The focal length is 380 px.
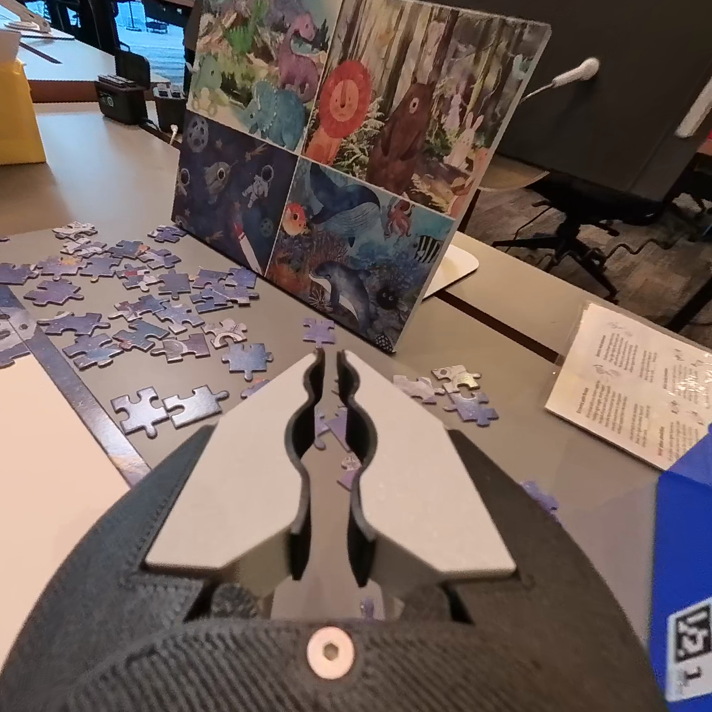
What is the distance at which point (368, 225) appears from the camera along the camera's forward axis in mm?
319

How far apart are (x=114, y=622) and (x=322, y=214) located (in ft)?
1.074

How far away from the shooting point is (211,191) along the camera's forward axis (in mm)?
394

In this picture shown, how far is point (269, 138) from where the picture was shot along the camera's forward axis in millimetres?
352

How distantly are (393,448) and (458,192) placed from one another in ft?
0.795

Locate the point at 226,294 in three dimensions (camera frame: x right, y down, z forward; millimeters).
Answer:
(-119, -54, 348)

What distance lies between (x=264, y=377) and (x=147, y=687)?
0.246 metres

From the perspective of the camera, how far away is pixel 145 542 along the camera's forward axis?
0.063 m

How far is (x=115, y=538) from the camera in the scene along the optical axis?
0.063m

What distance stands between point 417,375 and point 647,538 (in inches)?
7.02

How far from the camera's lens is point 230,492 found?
0.073m

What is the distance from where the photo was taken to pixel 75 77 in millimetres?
743

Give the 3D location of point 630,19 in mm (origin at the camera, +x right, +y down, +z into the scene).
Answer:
(160, -195, 253)

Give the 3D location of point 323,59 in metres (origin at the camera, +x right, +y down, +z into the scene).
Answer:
(-0.026, -0.227, 0.316)

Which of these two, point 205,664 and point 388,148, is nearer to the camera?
point 205,664

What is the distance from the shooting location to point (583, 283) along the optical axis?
2144 mm

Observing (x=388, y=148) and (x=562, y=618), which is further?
(x=388, y=148)

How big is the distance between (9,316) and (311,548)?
0.937 ft

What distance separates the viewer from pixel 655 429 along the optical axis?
313 millimetres

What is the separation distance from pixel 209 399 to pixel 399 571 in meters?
0.217
